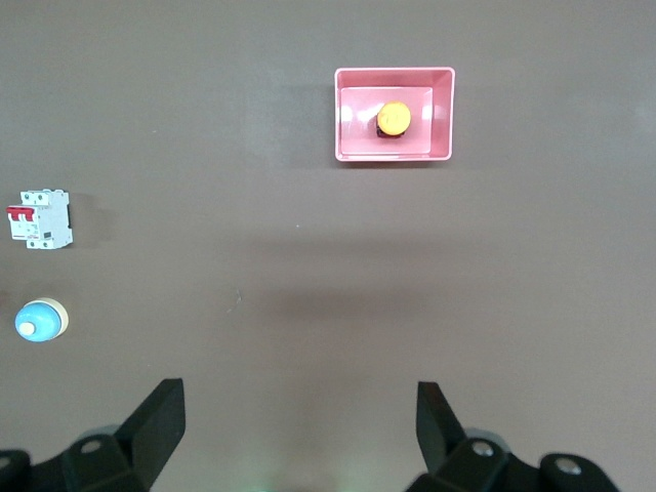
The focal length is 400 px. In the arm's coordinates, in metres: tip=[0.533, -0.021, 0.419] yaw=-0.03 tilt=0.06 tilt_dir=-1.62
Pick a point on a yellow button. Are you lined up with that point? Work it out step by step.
Yellow button: pixel (395, 113)
Where the gripper would land: (320, 238)
Gap right in the image ≈ 0.091 m
Gap up in the image ≈ 0.162 m
Image right, in the arm's axes = (cos(yaw), sin(yaw)) = (cos(-0.03), sin(-0.03)) = (1.000, -0.030)
Image up, in the arm's axes = (-sin(yaw), cos(yaw)) = (0.030, 1.000)
Move = gap right × image right + gap up × image up = 0.091 × (1.000, -0.030) + 0.162 × (0.030, 1.000) = (0.096, 0.159) m
New position = tip + move = (0.533, -0.021) + (0.096, 0.159) = (0.629, 0.138) m
Distance to move = √(0.096² + 0.159²) = 0.186 m
Lined up (within 0.02 m)? 0.186 ≥ 0.02, so no
